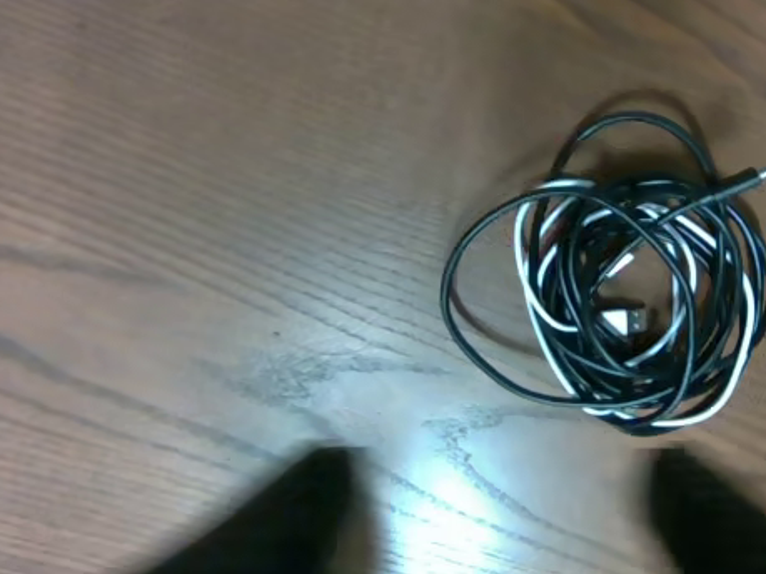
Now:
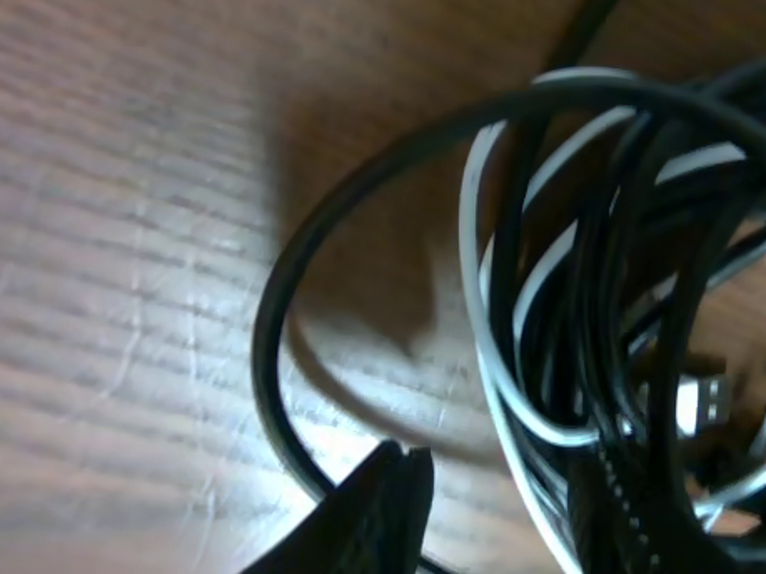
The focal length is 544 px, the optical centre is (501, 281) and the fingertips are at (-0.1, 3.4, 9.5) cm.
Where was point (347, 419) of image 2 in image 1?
[475, 329]
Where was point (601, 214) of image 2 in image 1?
[568, 236]
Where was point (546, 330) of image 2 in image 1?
[551, 284]
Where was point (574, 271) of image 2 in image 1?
[559, 261]
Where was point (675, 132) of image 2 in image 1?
[588, 205]
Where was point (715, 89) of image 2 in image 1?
[605, 187]
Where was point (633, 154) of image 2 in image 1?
[574, 214]
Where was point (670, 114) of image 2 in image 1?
[586, 198]
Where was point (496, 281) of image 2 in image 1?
[530, 266]
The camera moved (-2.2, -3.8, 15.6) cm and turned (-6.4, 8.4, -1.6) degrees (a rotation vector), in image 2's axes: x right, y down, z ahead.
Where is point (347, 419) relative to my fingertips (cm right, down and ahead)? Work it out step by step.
Same point in image 1: (475, 329)
Lens distortion: small
Without the rotation = (475, 329) rotated by (6.4, -8.4, 1.6) degrees = (394, 266)
Parallax in y = 266 - 419 = -153 px
Pixels from centre = 266 - 281 = -15 px
Depth = (focal length * move down - pixels from centre * move ahead) / parallax = (544 * (-3.8) - (-15) * 15.6) / (-153) = (-2067.2 - (-234)) / (-153) = -1833.2 / (-153) = 12.0 cm
Right of the camera = (x - centre x) * depth / focal length = (347 - 501) * 12.0 / 544 = -3.4 cm
Down from the camera = (y - centre y) * depth / focal length = (419 - 281) * 12.0 / 544 = 3.0 cm
Offset = (right, down, depth) - fingertips = (-3.4, 3.0, 12.0) - (-0.1, 3.4, 9.5) = (-3.3, -0.4, 2.5) cm
Between the fingers? no
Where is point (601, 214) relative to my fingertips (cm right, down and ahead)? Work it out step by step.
Same point in image 1: (568, 236)
Lens distortion: small
Without the rotation = (568, 236) rotated by (6.4, -8.4, 1.6) degrees = (490, 175)
Parallax in x = 490 - 601 = -111 px
Pixels from centre = 490 - 501 = -11 px
Depth = (focal length * move right - pixels from centre * move ahead) / parallax = (544 * (-2.2) - (-11) * 15.6) / (-111) = (-1196.8 - (-171.6)) / (-111) = -1025.2 / (-111) = 9.2 cm
Right of the camera = (x - centre x) * depth / focal length = (601 - 501) * 9.2 / 544 = 1.7 cm
Down from the camera = (y - centre y) * depth / focal length = (214 - 281) * 9.2 / 544 = -1.1 cm
Offset = (right, down, depth) - fingertips = (1.7, -1.1, 9.2) - (-0.1, 3.4, 9.5) = (1.8, -4.5, -0.3) cm
Between the fingers? no
